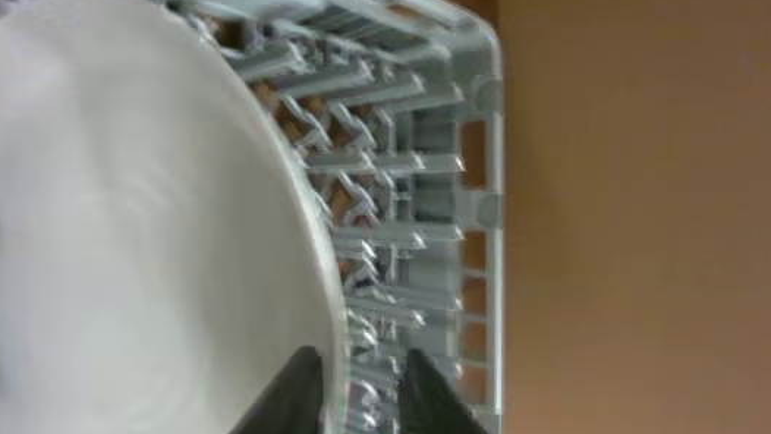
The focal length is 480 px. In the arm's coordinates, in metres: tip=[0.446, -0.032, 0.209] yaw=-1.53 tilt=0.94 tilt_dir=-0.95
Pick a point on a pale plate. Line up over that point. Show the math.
Pale plate: at (100, 229)
Spot straight below the gripper: (47, 276)
Gap right in the image ≈ -0.010 m, ignoring height (the point only appears right of the landing spot because of the viewpoint)
Gap up in the image ≈ 0.025 m
Image right, in the arm's axes = (cos(yaw), sin(yaw)) = (cos(-1.53), sin(-1.53)) = (0.041, -0.999)
Image up, in the arm's axes = (-sin(yaw), cos(yaw)) = (0.999, 0.041)
Move = gap right × image right + gap up × image up = -0.010 × (0.041, -0.999) + 0.025 × (0.999, 0.041) = (0.025, 0.011) m
Goal = tip + move = (0.446, -0.032) + (0.025, 0.011) = (0.471, -0.021) m
Length of the move = √(0.025² + 0.011²) = 0.027 m
Already lined up (within 0.02 m)? 0.027 ≥ 0.02, so no
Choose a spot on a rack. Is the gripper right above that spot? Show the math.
Rack: at (406, 198)
Spot straight below the gripper: (47, 276)
Gap right in the image ≈ 0.277 m
Gap up in the image ≈ 0.044 m
Image right, in the arm's axes = (cos(yaw), sin(yaw)) = (cos(-1.53), sin(-1.53)) = (0.041, -0.999)
Image up, in the arm's axes = (-sin(yaw), cos(yaw)) = (0.999, 0.041)
Move = gap right × image right + gap up × image up = 0.277 × (0.041, -0.999) + 0.044 × (0.999, 0.041) = (0.055, -0.275) m
Goal = tip + move = (0.446, -0.032) + (0.055, -0.275) = (0.501, -0.307) m
Length of the move = √(0.055² + (-0.275)²) = 0.280 m
Lined up (within 0.02 m)? 0.280 ≥ 0.02, so no
